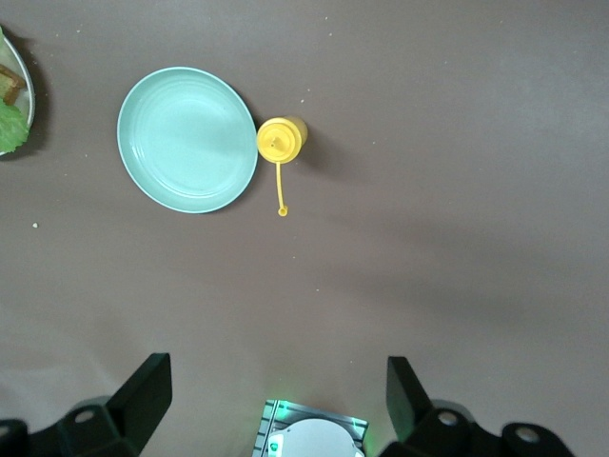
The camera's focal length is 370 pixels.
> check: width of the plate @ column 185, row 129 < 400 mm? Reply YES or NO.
YES
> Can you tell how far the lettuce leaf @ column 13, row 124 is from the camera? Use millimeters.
approx. 505 mm
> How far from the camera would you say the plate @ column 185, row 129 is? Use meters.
approx. 0.523 m
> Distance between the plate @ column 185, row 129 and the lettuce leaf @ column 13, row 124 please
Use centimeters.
approx. 23.3 cm
